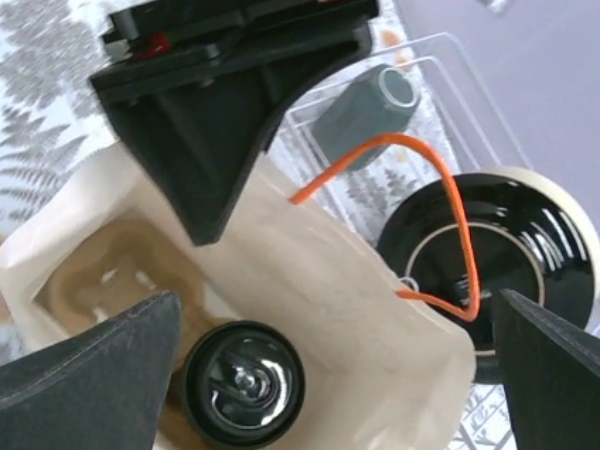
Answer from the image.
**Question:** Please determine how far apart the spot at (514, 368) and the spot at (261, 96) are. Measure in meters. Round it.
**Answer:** 0.13 meters

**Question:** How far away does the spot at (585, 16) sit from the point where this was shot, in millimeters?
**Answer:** 635 millimeters

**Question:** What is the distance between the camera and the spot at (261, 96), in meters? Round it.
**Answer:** 0.20 meters

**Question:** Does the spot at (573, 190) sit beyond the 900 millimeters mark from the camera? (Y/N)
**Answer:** N

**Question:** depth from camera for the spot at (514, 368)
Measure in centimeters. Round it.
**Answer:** 13 centimeters

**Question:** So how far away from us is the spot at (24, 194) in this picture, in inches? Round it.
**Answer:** 19 inches

